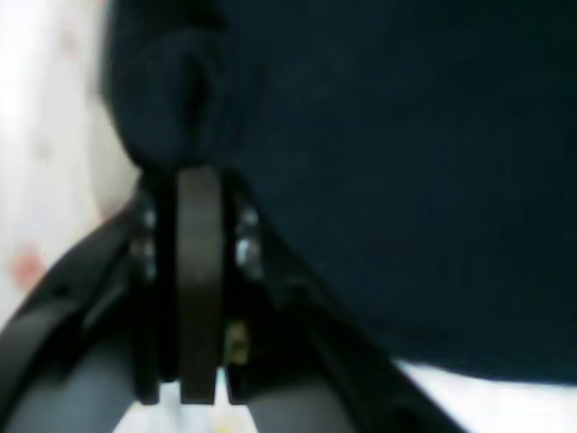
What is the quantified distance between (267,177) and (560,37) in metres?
0.088

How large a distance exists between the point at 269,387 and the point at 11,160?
0.314ft

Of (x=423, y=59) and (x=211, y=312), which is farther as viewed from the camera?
(x=423, y=59)

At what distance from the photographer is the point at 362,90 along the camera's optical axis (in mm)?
149

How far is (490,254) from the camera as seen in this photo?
5.87 inches

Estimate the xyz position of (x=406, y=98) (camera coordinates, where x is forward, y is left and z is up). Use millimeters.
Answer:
(152, -29, 30)

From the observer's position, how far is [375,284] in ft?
0.467

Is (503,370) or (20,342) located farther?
(503,370)

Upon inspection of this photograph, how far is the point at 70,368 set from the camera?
72 millimetres

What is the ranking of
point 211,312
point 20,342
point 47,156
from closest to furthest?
point 20,342 → point 211,312 → point 47,156

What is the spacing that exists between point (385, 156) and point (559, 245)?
49mm

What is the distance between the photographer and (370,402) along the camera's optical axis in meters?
0.067

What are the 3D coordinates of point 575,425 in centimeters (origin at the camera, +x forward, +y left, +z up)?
(15.0, -7.0, -5.3)

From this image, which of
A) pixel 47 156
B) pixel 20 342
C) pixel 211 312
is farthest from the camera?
pixel 47 156

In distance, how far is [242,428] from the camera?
0.138 metres

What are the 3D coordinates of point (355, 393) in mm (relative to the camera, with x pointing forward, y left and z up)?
(67, -8, -21)

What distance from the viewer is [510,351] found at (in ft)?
0.478

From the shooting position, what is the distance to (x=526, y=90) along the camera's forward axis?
15.8 cm

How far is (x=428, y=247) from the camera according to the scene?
0.480 feet

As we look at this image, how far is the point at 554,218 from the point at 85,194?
12.1 cm

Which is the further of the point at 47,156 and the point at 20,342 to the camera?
the point at 47,156

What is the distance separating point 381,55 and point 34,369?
12.0cm

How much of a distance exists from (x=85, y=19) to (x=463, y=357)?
13.2 cm
